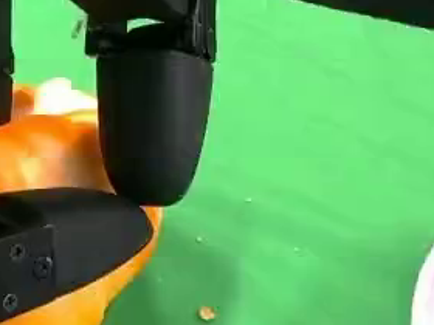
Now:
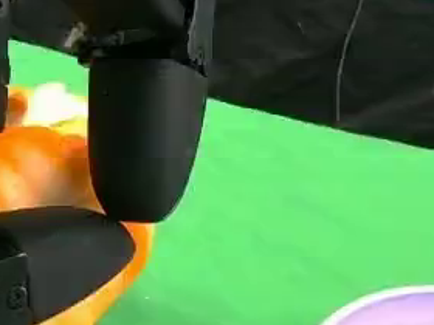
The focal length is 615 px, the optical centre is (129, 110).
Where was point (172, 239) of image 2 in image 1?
[272, 143]
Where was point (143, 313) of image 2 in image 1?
[244, 215]
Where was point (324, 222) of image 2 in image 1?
out of view
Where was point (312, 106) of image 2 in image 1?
[413, 18]
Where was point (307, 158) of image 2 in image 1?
[417, 63]
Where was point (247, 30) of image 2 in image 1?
out of view
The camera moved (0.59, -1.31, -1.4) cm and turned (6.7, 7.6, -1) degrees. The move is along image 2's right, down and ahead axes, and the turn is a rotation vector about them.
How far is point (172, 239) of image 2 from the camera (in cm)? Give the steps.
Same point in image 1: (272, 143)
Lens distortion: small
With the camera's turn undone = (272, 143) rotated by (-6.7, -7.6, 1) degrees = (188, 216)
Shift in y = 216 − 239 = -23 px
Pixels from centre = 216 − 110 = 106 px
Depth = (focal length × move down − pixels from centre × move ahead) ÷ shift = (615 × (-1.31) − 106 × (-1.4)) ÷ (-23) = (-805.65 − (-148.4)) ÷ (-23) = -657.25 ÷ (-23) = 28.6 cm
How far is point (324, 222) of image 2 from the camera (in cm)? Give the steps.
Same point in image 1: out of view, so can't triangulate
Depth by eye ≈ 31.5 cm
